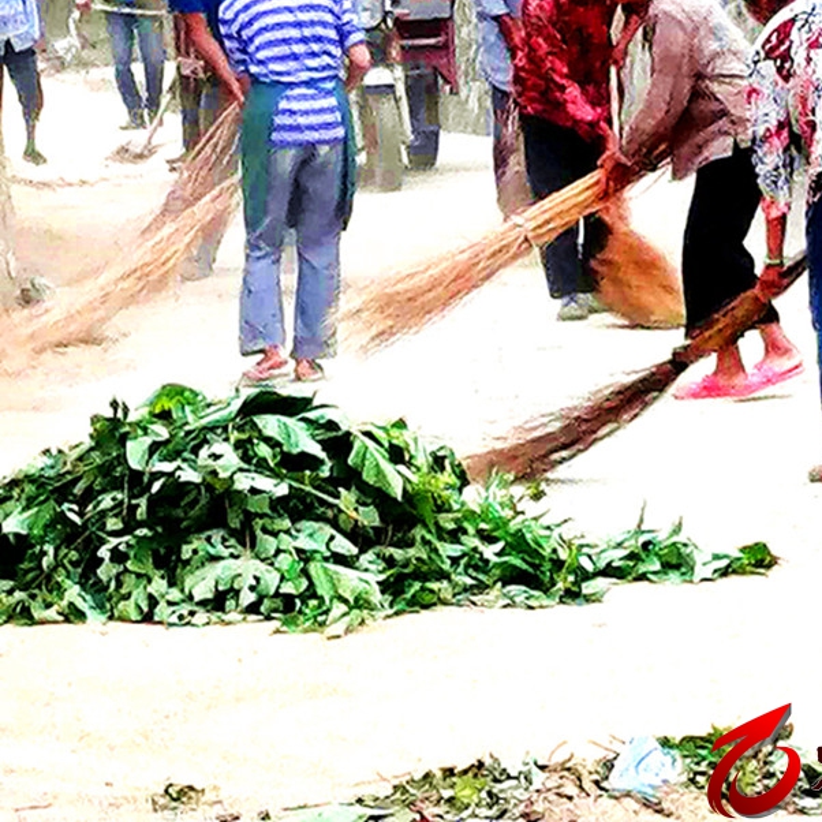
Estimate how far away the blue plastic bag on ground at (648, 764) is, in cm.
532.8
